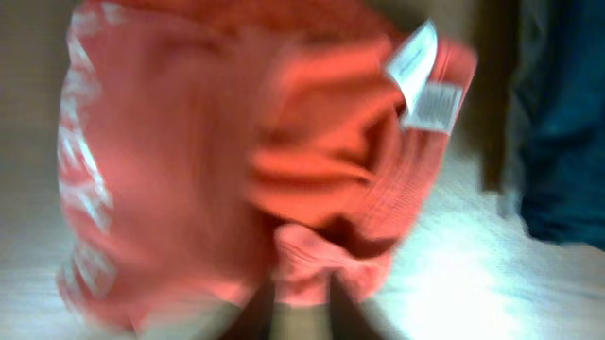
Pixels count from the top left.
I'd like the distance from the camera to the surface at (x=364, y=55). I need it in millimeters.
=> 180 millimeters.
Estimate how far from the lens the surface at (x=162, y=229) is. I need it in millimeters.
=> 216 millimeters.
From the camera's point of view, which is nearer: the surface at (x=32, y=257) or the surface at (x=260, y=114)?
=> The surface at (x=260, y=114).
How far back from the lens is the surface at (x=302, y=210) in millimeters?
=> 197 millimeters.
